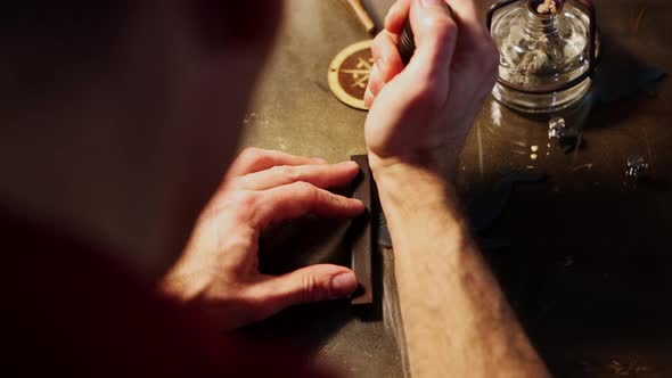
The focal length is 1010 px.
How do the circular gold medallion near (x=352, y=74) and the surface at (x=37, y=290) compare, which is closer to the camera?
Pretty sure it's the surface at (x=37, y=290).
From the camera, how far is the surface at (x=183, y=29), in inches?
21.4 inches.
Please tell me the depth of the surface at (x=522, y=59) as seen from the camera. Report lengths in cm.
I'd estimate 94.9 centimeters.
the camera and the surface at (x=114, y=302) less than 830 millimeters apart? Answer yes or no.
Yes
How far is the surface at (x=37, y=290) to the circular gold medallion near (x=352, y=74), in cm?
Approximately 51.9 centimeters.
